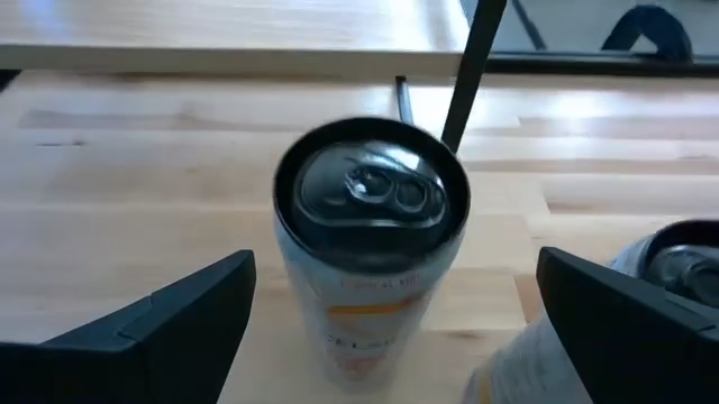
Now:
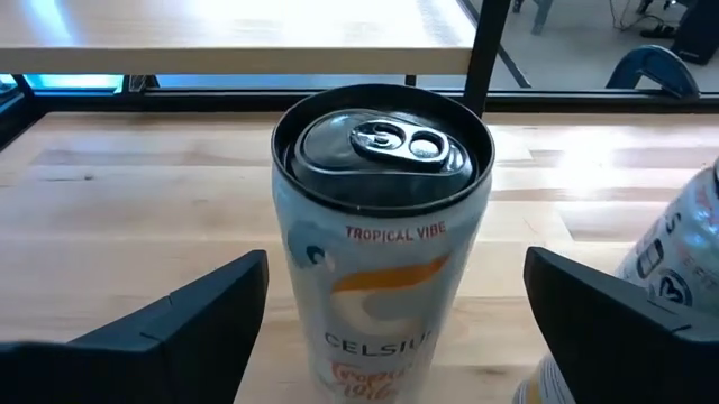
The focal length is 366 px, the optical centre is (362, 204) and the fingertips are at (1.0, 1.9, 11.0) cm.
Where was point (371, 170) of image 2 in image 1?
[361, 220]
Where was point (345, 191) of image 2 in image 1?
[337, 241]
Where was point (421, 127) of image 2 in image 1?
[408, 171]
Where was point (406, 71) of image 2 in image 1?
[396, 73]
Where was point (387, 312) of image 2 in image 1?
[371, 326]
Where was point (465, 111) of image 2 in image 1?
[448, 153]
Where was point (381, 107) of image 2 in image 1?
[372, 140]
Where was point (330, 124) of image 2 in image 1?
[326, 164]
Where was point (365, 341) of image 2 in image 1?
[355, 341]
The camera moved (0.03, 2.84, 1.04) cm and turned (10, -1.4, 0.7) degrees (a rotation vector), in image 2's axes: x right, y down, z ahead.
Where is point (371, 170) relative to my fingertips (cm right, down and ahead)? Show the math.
Same point in image 1: (361, 220)
Lens distortion: small
Corrected for the turn = (361, 220) rotated by (-10, 1.4, -0.7) degrees = (371, 285)
Disparity in y = 285 − 170 = 115 px
Pixels from centre = 285 − 204 = 81 px
Depth = (focal length × move down − pixels from centre × move ahead) / disparity = (366 × 2.84 − 81 × 1.04) / 115 = (1039.44 − 84.24) / 115 = 955.2 / 115 = 8.3 cm
Right of the camera = (x − centre x) × depth / focal length = (371 − 362) × 8.3 / 366 = 0.2 cm
Down from the camera = (y − centre y) × depth / focal length = (170 − 204) × 8.3 / 366 = -0.8 cm
Offset = (right, down, depth) − fingertips = (0.2, -0.8, 8.3) − (1.0, 1.9, 11.0) = (-0.8, -2.7, -2.7) cm
If I closed now, would that point be between the fingertips? no
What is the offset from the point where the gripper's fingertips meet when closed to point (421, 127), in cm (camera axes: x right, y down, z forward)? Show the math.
Same point in image 1: (408, 171)
Lens distortion: small
Corrected for the turn = (408, 171) rotated by (-10, 1.4, -0.7) degrees = (417, 234)
Disparity in y = 234 − 127 = 107 px
Pixels from centre = 234 − 204 = 30 px
Depth = (focal length × move down − pixels from centre × move ahead) / disparity = (366 × 2.84 − 30 × 1.04) / 107 = (1039.44 − 31.2) / 107 = 1008.24 / 107 = 9.4 cm
Right of the camera = (x − centre x) × depth / focal length = (421 − 362) × 9.4 / 366 = 1.5 cm
Down from the camera = (y − centre y) × depth / focal length = (127 − 204) × 9.4 / 366 = -2.0 cm
Offset = (right, down, depth) − fingertips = (1.5, -2.0, 9.4) − (1.0, 1.9, 11.0) = (0.5, -3.9, -1.6) cm
If I closed now, would that point be between the fingertips? no
